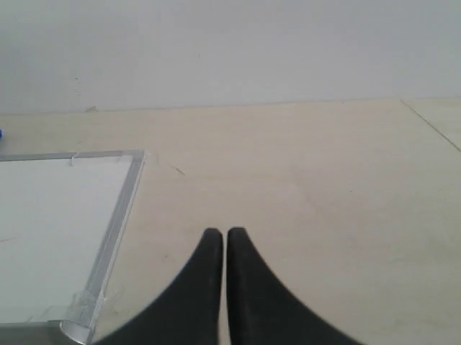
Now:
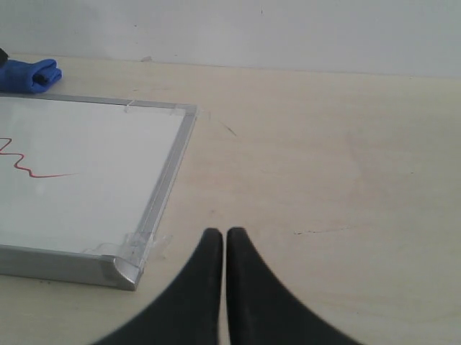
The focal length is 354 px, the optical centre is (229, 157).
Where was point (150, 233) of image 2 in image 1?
[100, 289]
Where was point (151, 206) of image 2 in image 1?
[100, 260]
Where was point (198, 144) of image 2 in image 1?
[147, 188]
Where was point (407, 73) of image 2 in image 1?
[339, 98]
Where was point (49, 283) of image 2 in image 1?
out of view
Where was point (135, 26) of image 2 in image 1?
[75, 78]
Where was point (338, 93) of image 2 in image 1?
[279, 123]
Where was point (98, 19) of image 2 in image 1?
[36, 76]
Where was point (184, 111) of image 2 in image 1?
[130, 157]
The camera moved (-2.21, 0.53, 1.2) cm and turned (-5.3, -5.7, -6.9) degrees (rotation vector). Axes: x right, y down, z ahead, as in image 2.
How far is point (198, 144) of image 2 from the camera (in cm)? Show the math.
In image 1: (147, 188)
Lens distortion: small
With the camera's turn undone = (147, 188) rotated by (5.3, 5.7, 6.9) degrees = (182, 147)
Disparity in x = 182 - 198 = -16 px
Pixels from centre = 182 - 229 = -47 px
Depth = (focal length × move right - pixels from centre × move ahead) / disparity = (354 × (-2.21) - (-47) × 1.2) / (-16) = (-782.34 - (-56.4)) / (-16) = -725.94 / (-16) = 45.4 cm
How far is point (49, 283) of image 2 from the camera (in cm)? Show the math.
In image 1: out of view, so can't triangulate
Depth by eye ≈ 29.8 cm
